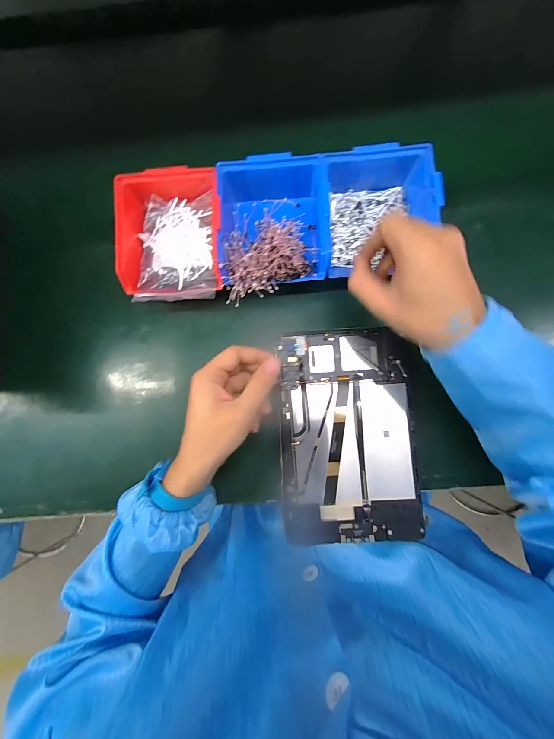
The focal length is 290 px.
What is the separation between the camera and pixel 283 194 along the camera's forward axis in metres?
0.373

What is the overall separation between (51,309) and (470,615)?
2.109ft

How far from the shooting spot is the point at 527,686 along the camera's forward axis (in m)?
0.200

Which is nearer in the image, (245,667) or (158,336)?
(245,667)

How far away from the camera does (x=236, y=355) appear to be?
286 millimetres

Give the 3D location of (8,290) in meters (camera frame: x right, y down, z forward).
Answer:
(-0.373, -0.110, 0.398)

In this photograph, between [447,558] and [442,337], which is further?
[447,558]

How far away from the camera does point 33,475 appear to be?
36.9 cm

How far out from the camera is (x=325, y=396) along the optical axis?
0.344 m

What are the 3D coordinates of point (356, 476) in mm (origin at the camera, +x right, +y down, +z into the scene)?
(92, 123, 332)

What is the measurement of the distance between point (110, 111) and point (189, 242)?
571 millimetres

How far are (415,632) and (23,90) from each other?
966 mm

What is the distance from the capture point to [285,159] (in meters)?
0.330

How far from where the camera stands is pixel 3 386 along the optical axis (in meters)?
0.376

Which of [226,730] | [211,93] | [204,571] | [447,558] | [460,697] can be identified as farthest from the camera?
[211,93]

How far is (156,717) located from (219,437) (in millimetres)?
201

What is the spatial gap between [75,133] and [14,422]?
1.990 feet

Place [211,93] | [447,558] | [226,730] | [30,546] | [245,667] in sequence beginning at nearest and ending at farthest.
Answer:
1. [226,730]
2. [245,667]
3. [447,558]
4. [211,93]
5. [30,546]

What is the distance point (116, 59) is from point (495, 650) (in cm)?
109.1

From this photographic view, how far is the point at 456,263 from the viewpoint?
0.215 meters

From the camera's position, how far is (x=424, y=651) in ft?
0.789

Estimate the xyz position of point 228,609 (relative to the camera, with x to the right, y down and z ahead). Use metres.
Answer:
(-0.049, 0.241, 0.287)

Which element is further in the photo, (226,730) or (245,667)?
(245,667)
